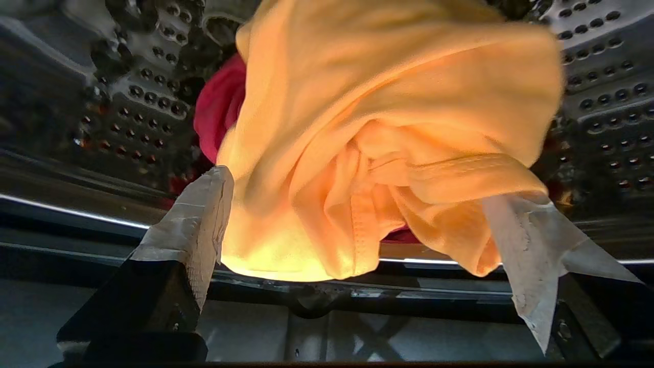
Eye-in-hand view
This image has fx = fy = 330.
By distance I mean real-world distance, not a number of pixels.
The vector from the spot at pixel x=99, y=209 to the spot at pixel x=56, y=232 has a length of 0.8 inches.
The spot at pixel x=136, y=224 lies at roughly 6.9 inches from the camera.
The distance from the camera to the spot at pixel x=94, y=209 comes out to 6.4 inches.
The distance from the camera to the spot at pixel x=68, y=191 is 6.3 inches.
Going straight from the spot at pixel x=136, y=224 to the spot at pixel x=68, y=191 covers 1.3 inches.
